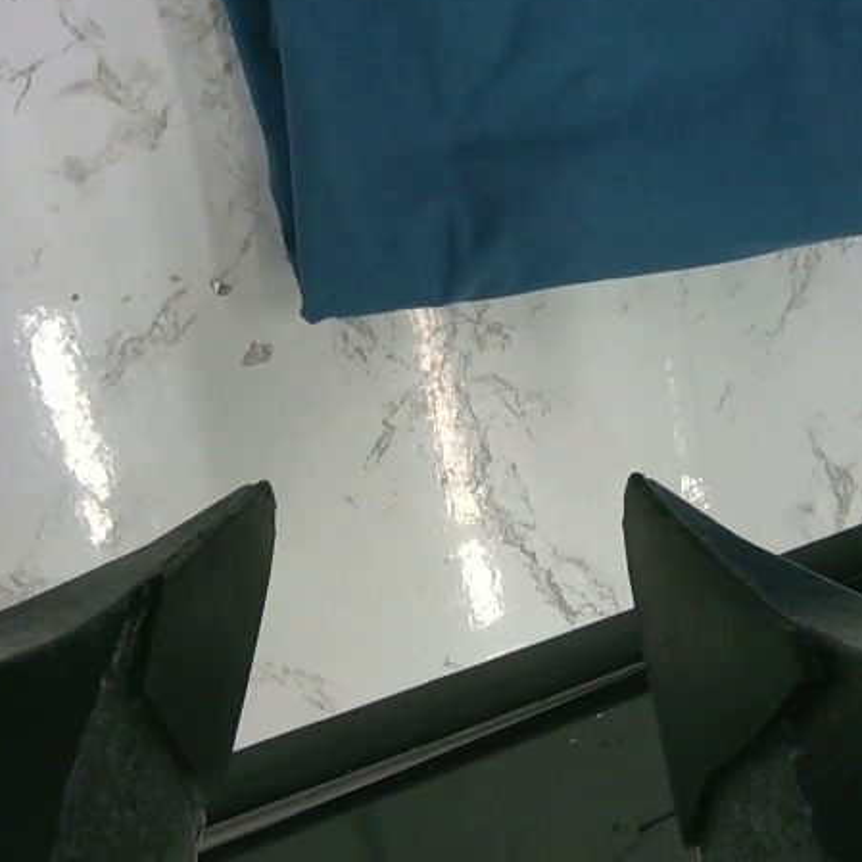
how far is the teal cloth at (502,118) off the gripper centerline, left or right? right: 0.7 inches
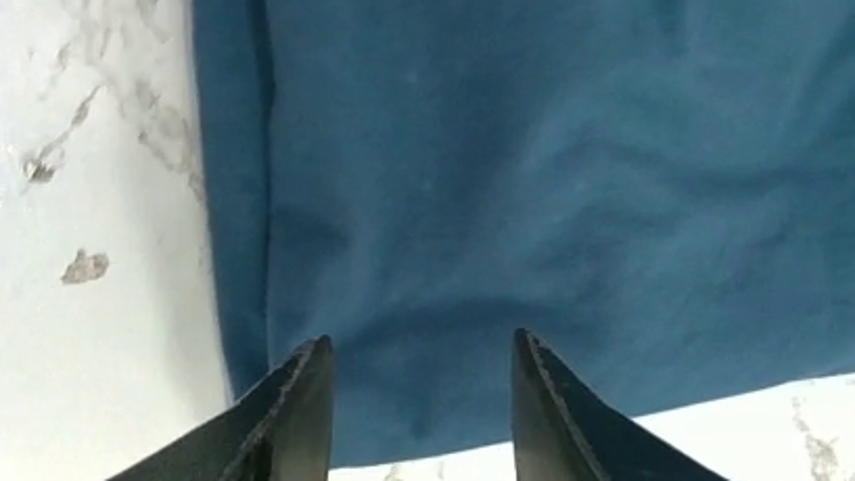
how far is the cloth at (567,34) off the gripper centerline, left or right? right: 1.5 inches
